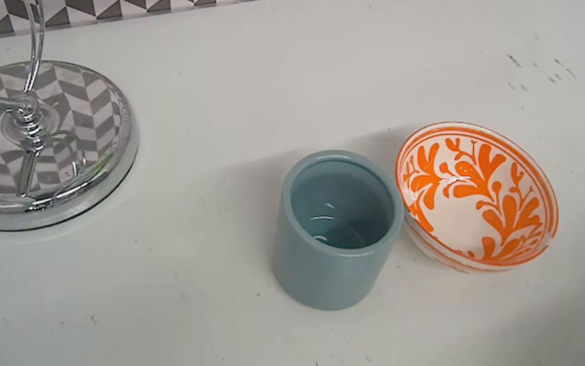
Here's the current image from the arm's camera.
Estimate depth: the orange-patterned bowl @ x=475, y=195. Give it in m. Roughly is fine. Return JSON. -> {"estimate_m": 0.40}
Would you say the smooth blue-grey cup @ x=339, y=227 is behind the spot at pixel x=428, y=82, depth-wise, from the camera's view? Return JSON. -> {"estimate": false}
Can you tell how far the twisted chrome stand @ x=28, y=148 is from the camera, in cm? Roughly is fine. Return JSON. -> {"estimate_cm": 37}
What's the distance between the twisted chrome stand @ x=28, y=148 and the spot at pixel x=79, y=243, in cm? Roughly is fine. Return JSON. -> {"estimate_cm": 8}
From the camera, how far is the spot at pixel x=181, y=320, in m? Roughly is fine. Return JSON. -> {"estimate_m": 0.33}
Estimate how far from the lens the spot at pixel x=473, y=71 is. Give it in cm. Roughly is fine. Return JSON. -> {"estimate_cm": 53}
